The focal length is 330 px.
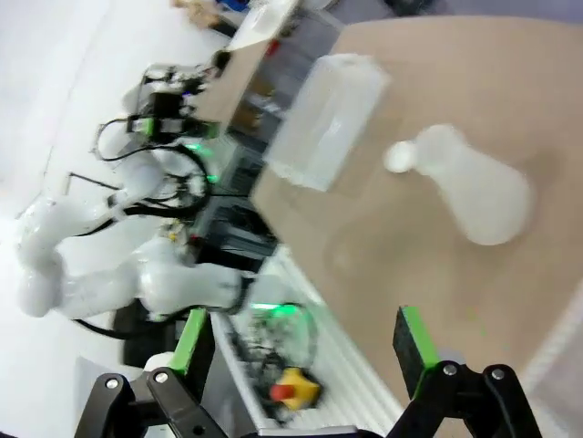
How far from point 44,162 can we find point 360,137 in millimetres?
4832

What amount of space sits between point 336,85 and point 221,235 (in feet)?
4.58

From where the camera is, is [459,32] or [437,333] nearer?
[437,333]

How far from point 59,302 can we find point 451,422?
0.80m

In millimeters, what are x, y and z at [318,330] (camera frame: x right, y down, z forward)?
(62, 259, 764)

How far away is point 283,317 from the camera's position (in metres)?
0.86

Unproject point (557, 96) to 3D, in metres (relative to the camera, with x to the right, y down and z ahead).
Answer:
(0.348, -0.166, 0.309)

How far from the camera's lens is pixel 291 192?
79.1cm

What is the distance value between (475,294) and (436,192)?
16.3 cm

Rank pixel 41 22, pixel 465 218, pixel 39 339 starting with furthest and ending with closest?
pixel 41 22 > pixel 39 339 > pixel 465 218

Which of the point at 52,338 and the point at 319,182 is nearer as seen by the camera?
the point at 319,182

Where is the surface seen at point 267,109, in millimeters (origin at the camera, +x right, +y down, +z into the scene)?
(-135, -604, 1685)

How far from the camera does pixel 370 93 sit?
0.61m

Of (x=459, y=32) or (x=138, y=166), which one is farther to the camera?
(x=138, y=166)

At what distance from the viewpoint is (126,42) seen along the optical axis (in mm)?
3615

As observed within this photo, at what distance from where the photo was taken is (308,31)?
135.88 inches

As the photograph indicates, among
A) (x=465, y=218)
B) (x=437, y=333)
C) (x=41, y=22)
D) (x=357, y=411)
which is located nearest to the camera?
(x=465, y=218)

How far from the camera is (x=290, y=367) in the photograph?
2.573 feet

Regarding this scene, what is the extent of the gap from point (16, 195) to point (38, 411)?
3.43m

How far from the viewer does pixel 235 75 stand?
179.1 cm

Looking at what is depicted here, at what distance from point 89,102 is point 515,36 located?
478.9 cm

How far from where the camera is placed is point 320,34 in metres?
3.18

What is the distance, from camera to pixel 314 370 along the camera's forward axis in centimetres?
72.4
